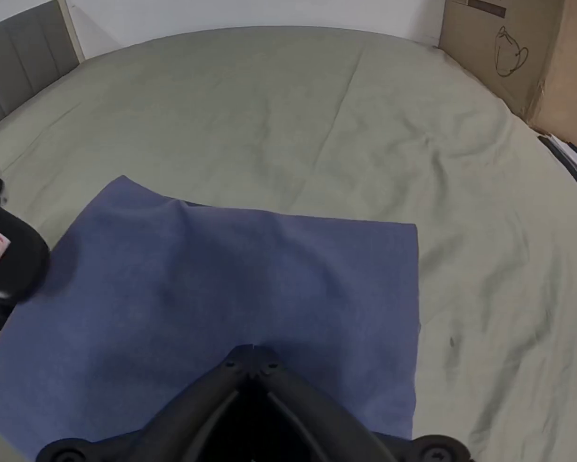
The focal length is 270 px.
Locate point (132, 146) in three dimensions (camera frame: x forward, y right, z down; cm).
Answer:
(26.1, -17.6, -9.9)

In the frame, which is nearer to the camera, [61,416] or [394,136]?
[61,416]

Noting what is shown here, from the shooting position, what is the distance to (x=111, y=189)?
7.71 inches

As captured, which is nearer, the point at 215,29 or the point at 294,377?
the point at 294,377

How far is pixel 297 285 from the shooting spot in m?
0.153

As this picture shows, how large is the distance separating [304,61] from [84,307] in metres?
0.513

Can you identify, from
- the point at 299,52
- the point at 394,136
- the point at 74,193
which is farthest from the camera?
the point at 299,52

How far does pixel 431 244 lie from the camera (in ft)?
0.612

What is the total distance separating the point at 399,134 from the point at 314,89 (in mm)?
145

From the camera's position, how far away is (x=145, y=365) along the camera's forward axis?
123 mm

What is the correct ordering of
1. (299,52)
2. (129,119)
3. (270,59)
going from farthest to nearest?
(299,52) > (270,59) > (129,119)

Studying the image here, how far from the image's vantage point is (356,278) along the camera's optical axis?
0.504ft

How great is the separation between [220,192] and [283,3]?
91.9 centimetres

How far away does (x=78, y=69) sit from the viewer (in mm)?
687

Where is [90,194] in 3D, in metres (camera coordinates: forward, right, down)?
(0.211, -0.191, -0.037)

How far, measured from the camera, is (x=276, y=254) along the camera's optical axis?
0.533ft

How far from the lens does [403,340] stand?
135 mm

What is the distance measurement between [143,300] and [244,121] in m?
0.224

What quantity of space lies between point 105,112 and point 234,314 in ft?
1.327

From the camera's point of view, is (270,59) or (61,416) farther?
(270,59)

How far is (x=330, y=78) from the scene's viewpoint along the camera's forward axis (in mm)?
383

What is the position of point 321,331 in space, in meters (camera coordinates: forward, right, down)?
(0.138, 0.019, 0.054)

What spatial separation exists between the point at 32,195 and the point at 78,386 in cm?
24.8
